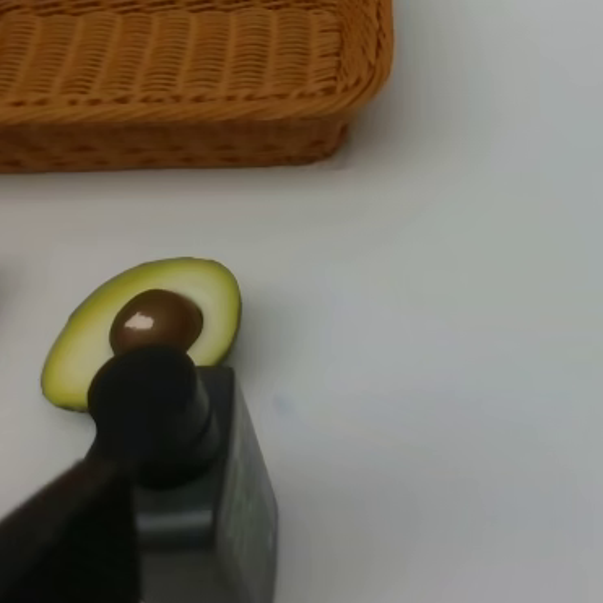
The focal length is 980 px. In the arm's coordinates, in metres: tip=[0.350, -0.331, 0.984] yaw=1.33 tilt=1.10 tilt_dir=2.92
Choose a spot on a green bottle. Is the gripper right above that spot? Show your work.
Green bottle: at (202, 496)
Spot straight below the gripper: below the image
Offset right in the image: about -0.081 m
Offset up in the image: about 0.087 m
Image right, in the arm's axes = (cos(yaw), sin(yaw)) = (cos(1.33), sin(1.33)) = (0.238, 0.971)
Image up, in the arm's axes = (-sin(yaw), cos(yaw)) = (-0.971, 0.238)
Move = offset right * image right + offset up * image up = -0.081 * (0.238, 0.971) + 0.087 * (-0.971, 0.238) = (-0.104, -0.058) m
New position = tip + move = (0.350, -0.331) + (-0.104, -0.058) = (0.246, -0.389) m
Distance to move = sqrt((-0.104)^2 + (-0.058)^2) = 0.119 m
Lined up (within 0.02 m)? 0.119 >= 0.02, so no
